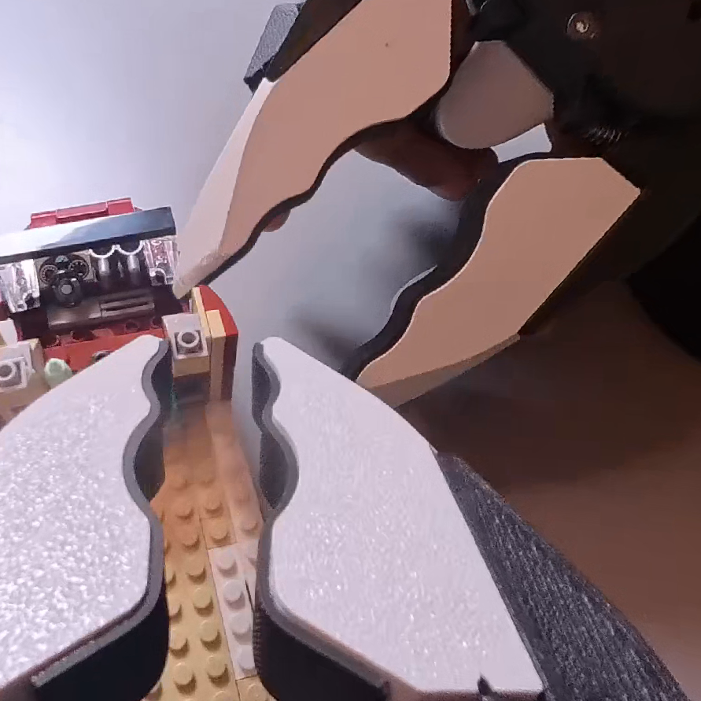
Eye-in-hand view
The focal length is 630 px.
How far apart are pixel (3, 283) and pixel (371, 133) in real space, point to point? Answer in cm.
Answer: About 10.1 centimetres
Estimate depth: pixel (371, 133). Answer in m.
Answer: About 0.161 metres
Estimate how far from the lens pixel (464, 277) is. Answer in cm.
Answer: About 16.4 centimetres
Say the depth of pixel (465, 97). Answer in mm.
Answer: About 178 millimetres
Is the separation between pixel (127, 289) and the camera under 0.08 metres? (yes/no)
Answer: No
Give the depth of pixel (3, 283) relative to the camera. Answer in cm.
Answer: About 15.3 centimetres
